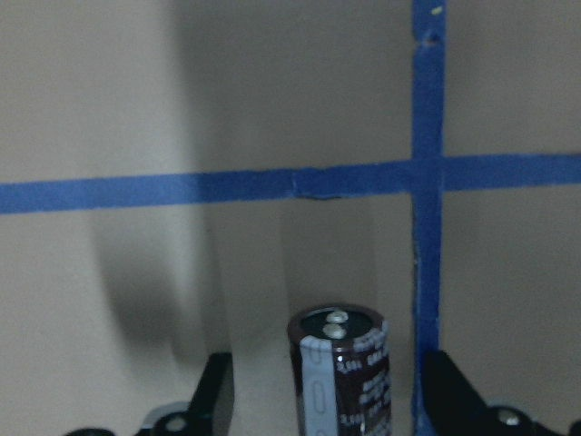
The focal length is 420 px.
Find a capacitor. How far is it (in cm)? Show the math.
Position in the image: (339, 351)
Edge pixels: (294, 373), (389, 368)
Size in the image = √((389 − 294)² + (373 − 368)²) = 95 px
Physical size ≈ 2.9 cm
Depth = focal length × physical size ÷ size in the image = 420 × 2.9 ÷ 95 = 12.8 cm
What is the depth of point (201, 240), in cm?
14.1
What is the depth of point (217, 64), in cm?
13.0
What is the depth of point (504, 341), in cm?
15.1
